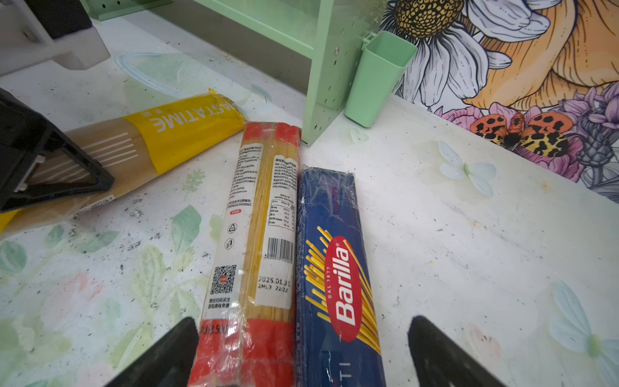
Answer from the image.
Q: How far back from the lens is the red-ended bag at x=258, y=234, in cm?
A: About 21.1 cm.
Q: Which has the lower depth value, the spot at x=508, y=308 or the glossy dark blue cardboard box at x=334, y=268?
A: The glossy dark blue cardboard box at x=334, y=268 is in front.
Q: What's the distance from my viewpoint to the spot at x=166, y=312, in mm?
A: The spot at x=166, y=312 sits about 197 mm away.
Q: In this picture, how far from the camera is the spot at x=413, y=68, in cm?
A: 43.4 cm, roughly.
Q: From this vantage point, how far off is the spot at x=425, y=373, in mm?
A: I'd estimate 82 mm.
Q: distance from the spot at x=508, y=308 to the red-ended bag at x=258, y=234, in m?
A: Around 0.296 m, point to point.
